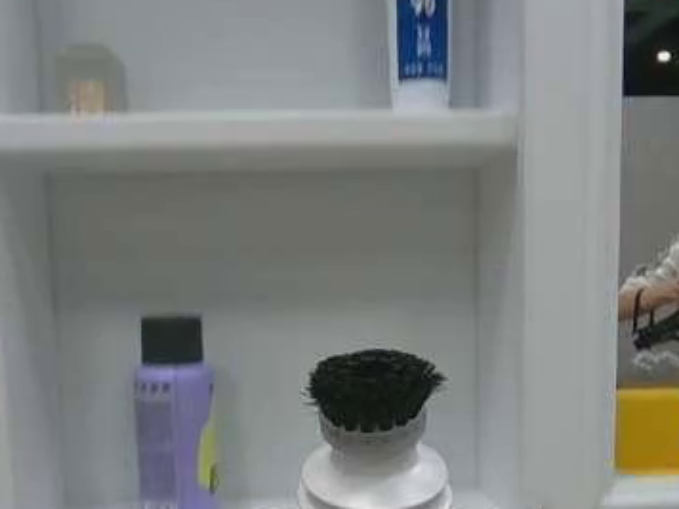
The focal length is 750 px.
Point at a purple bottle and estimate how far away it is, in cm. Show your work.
Location: (174, 427)
Edges: (135, 427), (211, 422)
Size in pixels = √((211 - 135)² + (427 - 422)²) = 76 px
True size ≈ 4.2 cm
Depth = focal length × true size / size in pixels = 750 × 4.2 / 76 = 41.4 cm
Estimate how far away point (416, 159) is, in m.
0.431
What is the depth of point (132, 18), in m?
0.447
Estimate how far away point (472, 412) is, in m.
0.487
